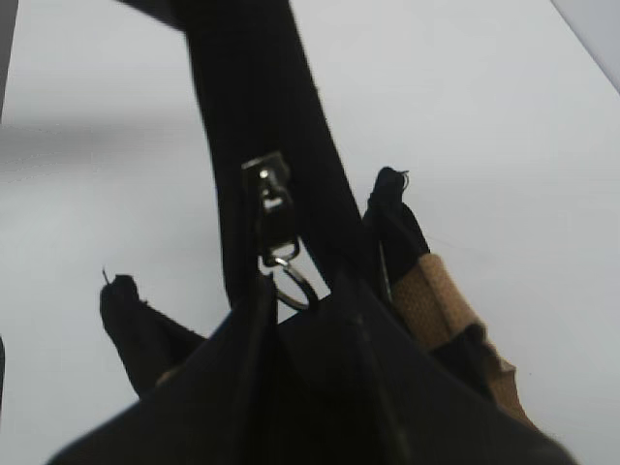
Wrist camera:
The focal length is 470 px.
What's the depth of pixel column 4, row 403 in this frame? about 293 millimetres
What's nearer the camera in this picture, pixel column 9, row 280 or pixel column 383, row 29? pixel column 9, row 280
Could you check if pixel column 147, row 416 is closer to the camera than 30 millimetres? nope
